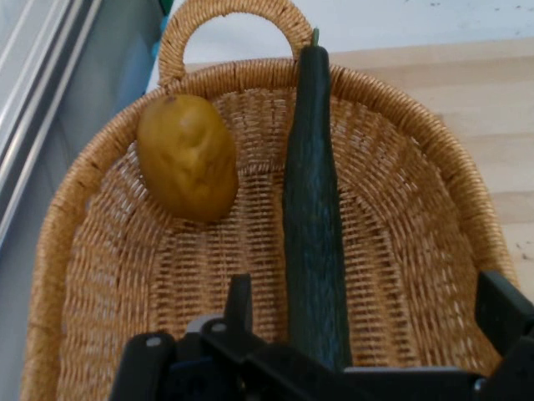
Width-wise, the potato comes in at 63 mm.
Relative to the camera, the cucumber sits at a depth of 295 mm.
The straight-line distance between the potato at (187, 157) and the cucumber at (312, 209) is 82 mm.
